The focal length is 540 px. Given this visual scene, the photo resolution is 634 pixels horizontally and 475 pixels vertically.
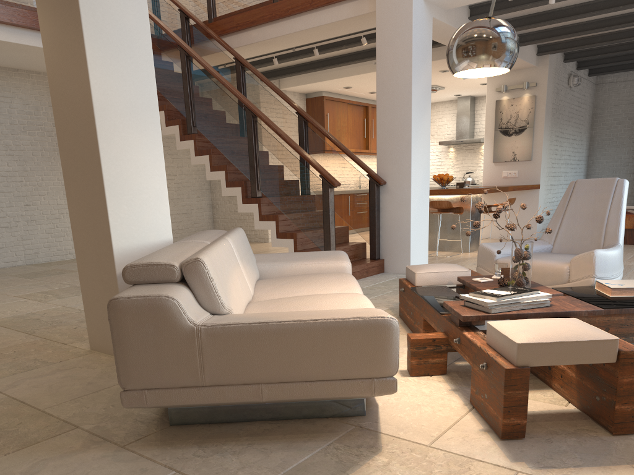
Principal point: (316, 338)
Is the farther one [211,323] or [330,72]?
[330,72]

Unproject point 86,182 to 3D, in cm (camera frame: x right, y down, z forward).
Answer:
(-138, -94, 324)

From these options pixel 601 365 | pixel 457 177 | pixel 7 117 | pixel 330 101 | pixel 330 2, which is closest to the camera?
pixel 601 365

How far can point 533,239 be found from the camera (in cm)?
933

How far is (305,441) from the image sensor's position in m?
2.24

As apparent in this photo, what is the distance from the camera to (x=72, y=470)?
81.4 inches

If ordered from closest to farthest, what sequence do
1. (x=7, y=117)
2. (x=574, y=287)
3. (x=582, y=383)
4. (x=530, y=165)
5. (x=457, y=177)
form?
(x=582, y=383) < (x=574, y=287) < (x=7, y=117) < (x=530, y=165) < (x=457, y=177)

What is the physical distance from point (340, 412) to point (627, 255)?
6.29m

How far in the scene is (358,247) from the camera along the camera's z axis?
6381 mm

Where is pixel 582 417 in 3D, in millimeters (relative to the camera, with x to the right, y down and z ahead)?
(1161, 349, 2357)

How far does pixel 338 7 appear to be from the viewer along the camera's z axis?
6235 millimetres

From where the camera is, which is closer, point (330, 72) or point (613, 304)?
point (613, 304)

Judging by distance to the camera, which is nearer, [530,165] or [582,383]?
[582,383]

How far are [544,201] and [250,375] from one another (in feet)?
28.8

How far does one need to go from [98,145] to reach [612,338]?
9.23ft

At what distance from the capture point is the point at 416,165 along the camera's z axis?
601 centimetres

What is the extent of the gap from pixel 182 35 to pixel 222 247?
6.09 metres

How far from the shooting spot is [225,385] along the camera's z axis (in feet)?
7.01

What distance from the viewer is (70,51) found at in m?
3.03

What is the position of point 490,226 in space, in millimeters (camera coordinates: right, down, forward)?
(3121, -2022, 9736)

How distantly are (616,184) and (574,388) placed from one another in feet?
8.37

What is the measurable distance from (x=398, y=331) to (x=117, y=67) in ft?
7.67

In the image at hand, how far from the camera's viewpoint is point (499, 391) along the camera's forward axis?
2.16 metres
